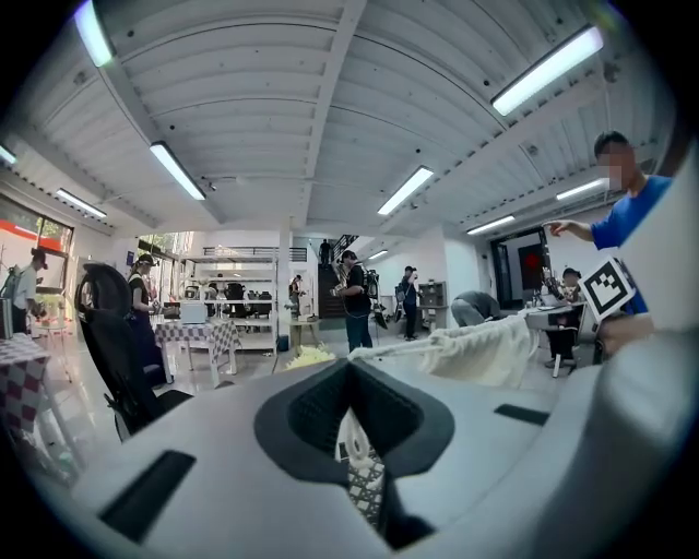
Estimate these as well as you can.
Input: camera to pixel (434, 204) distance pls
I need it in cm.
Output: 303.0 cm.
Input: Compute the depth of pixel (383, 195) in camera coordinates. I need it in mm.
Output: 2780 mm.
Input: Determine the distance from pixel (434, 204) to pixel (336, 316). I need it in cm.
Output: 446.1 cm.
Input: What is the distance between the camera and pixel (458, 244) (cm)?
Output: 390.2 cm.
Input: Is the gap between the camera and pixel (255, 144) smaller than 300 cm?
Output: Yes.
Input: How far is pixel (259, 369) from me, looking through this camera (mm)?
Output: 2086 mm.
